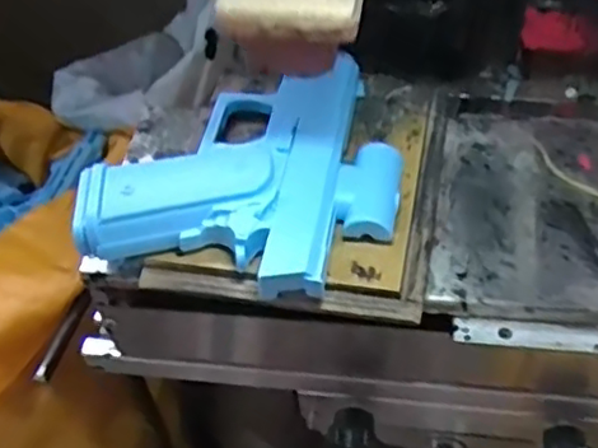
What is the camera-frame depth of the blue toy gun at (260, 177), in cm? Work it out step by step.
Opposite edges: (78, 179), (401, 179)
True size across the view ≈ 13.8 cm
Apparent size = 401 - 78 = 323 px
Focal length ≈ 750 px
Distance = focal length · true size / apparent size = 750 · 13.8 / 323 = 32.0 cm
